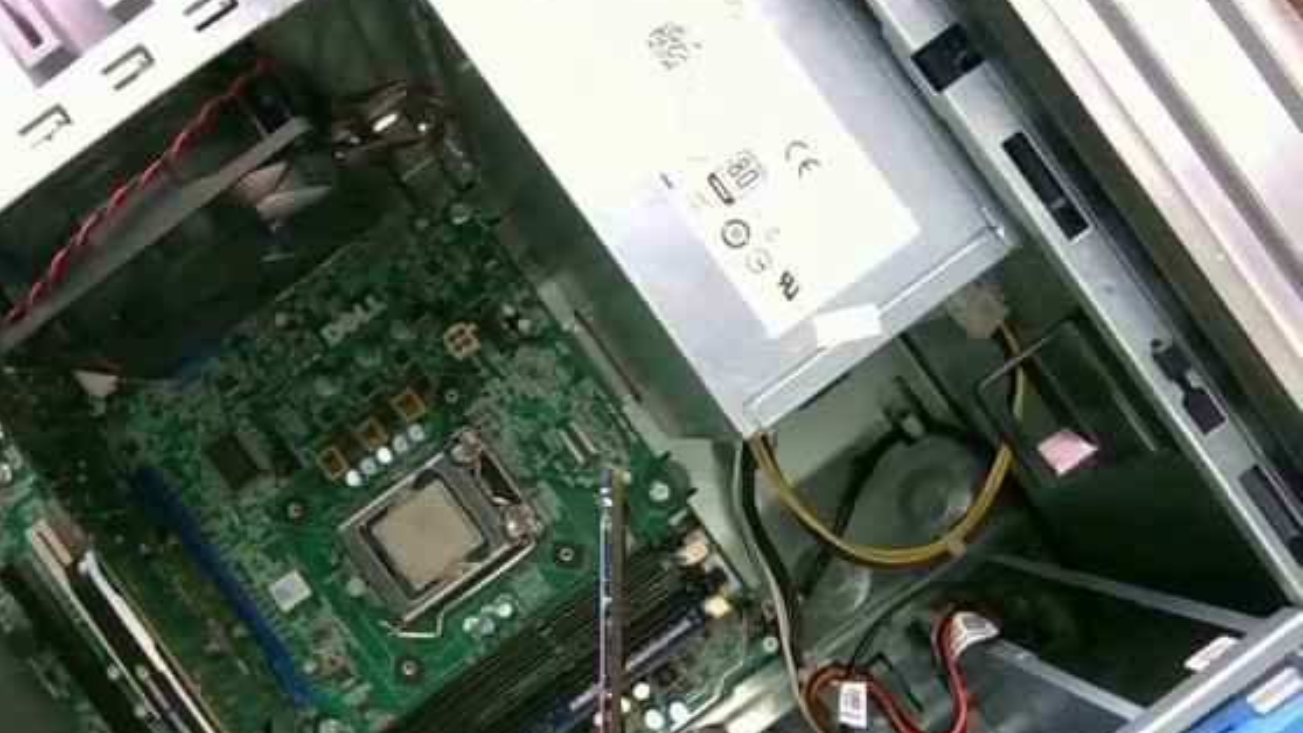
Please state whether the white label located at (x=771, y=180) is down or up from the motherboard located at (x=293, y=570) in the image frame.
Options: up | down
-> up
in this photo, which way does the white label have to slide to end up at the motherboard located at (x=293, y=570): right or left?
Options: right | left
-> left
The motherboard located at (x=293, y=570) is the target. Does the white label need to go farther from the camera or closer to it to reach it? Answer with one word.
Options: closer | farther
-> farther
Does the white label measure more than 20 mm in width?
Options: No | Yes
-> Yes
